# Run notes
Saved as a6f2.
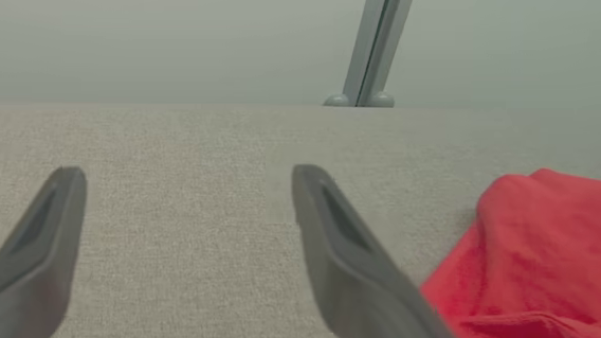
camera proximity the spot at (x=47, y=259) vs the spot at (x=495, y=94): The spot at (x=47, y=259)
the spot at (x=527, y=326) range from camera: 25.2 cm
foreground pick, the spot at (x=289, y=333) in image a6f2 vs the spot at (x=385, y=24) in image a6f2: The spot at (x=289, y=333) in image a6f2
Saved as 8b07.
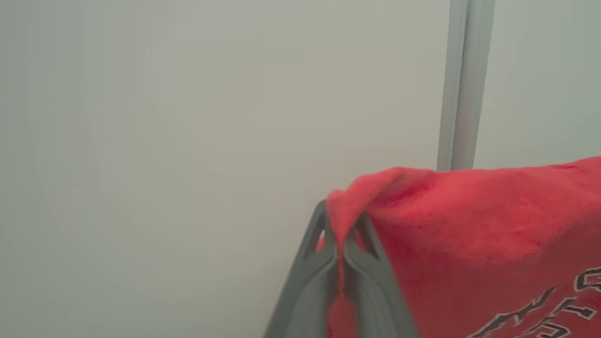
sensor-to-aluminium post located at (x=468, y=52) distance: 43.2 cm
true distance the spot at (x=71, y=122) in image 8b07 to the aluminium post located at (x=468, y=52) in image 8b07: 47.2 cm
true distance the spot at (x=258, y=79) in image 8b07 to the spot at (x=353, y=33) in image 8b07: 12.2 cm
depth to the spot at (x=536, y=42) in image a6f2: 85.8 cm
